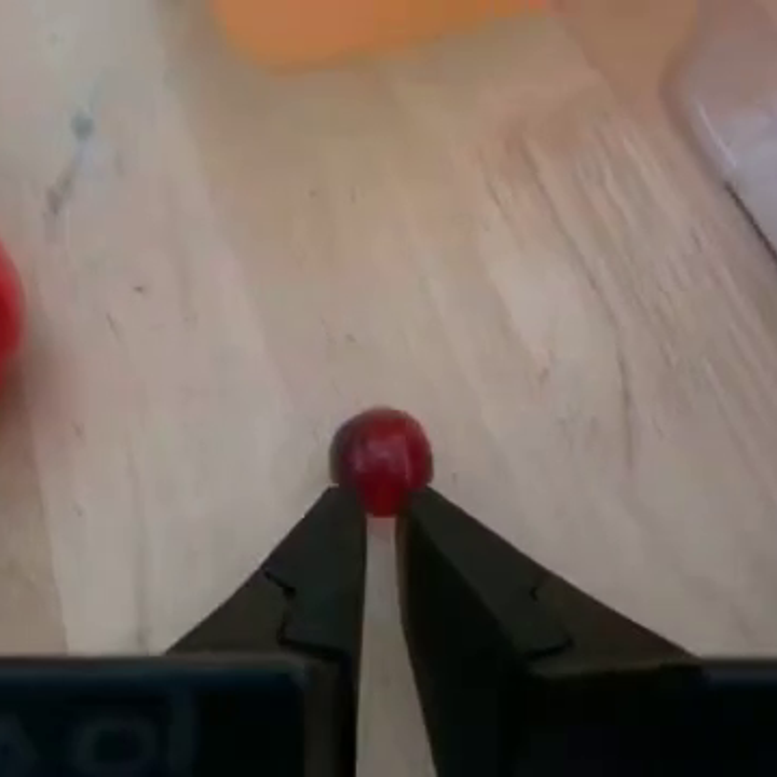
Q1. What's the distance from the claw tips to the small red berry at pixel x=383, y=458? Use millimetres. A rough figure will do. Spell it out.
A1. eight millimetres

